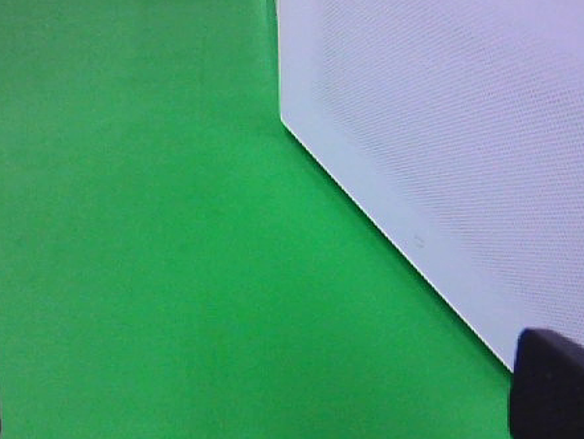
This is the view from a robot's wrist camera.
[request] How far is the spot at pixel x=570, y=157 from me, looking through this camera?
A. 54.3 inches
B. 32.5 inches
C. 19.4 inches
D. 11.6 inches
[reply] D.
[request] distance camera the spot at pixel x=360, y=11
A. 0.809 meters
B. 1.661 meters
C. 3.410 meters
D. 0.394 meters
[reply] D.
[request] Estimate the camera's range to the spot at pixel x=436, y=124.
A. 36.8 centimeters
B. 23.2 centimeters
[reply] A.
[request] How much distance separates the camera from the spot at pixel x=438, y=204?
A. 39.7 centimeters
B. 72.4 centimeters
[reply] A.
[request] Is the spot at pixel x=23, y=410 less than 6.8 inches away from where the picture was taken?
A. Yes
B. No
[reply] B.
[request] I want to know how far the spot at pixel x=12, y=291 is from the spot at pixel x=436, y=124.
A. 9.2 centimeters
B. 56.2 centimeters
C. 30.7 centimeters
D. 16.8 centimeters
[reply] C.
